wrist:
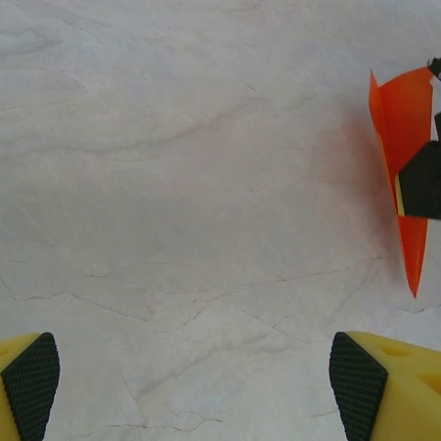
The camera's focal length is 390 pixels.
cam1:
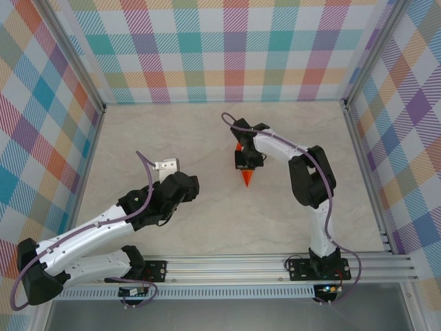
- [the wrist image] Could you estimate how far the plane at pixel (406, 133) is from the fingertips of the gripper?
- approximately 12.9 inches
